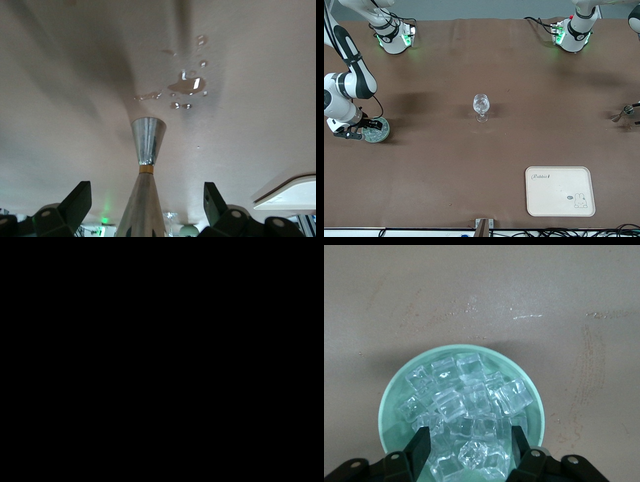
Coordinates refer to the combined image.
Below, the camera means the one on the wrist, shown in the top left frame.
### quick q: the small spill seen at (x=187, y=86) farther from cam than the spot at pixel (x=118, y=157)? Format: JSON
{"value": false}

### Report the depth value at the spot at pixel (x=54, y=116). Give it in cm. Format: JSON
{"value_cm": 20.6}

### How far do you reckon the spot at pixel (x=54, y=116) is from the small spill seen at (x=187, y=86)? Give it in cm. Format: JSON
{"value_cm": 14.6}

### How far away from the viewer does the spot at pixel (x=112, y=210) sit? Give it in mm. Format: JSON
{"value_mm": 715}

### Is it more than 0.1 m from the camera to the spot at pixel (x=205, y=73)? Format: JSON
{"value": true}

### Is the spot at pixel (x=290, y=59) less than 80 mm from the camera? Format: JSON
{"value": false}

